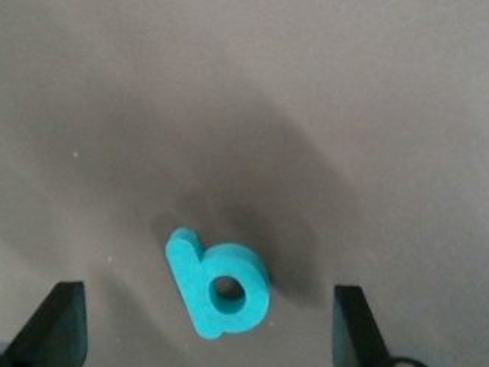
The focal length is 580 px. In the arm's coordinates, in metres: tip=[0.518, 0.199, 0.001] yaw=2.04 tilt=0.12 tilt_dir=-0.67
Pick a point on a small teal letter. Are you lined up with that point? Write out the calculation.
Small teal letter: at (215, 314)
Going straight down, the gripper lands at: (213, 310)
Offset right in the picture ≈ 0.001 m
Offset up in the picture ≈ 0.000 m
Picture right, in the arm's axes = (cos(yaw), sin(yaw)) = (cos(2.04), sin(2.04)) = (-0.452, 0.892)
Picture up, in the arm's axes = (-sin(yaw), cos(yaw)) = (-0.892, -0.452)
Move = offset right × picture right + offset up × picture up = 0.001 × (-0.452, 0.892) + 0.000 × (-0.892, -0.452) = (0.000, 0.001) m
New position = tip + move = (0.518, 0.199) + (0.000, 0.001) = (0.518, 0.200) m
Length of the move = √(0.000² + 0.001²) = 0.001 m
Lined up (within 0.02 m)? 0.001 < 0.02, so yes
